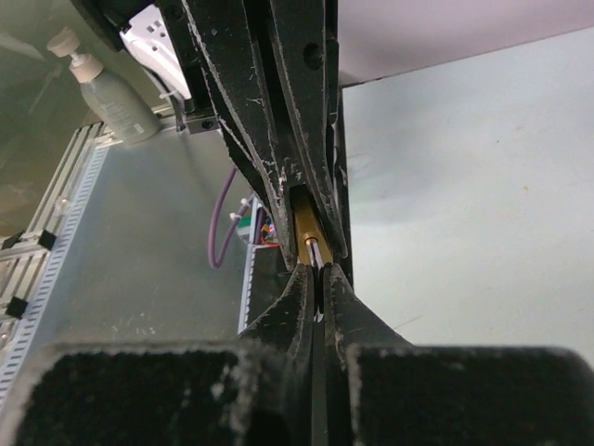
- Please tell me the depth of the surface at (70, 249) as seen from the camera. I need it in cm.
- 68.6 cm
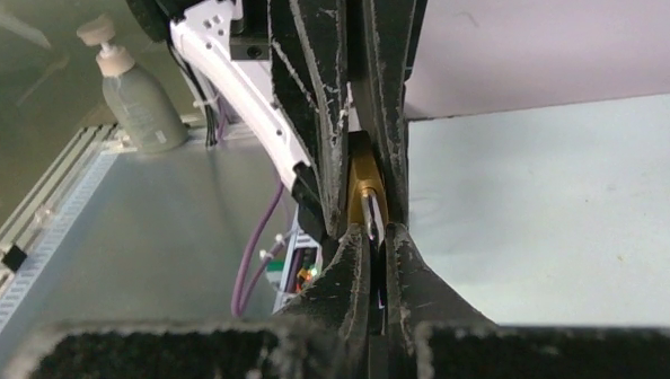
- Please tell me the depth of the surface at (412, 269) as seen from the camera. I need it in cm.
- 10.3 cm
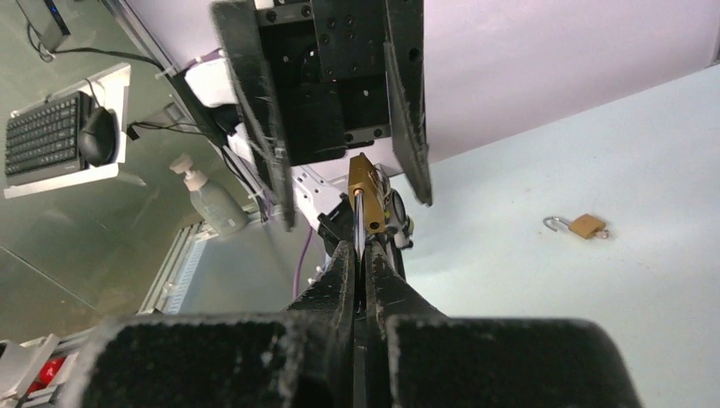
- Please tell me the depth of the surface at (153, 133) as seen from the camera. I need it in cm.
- 77.7 cm
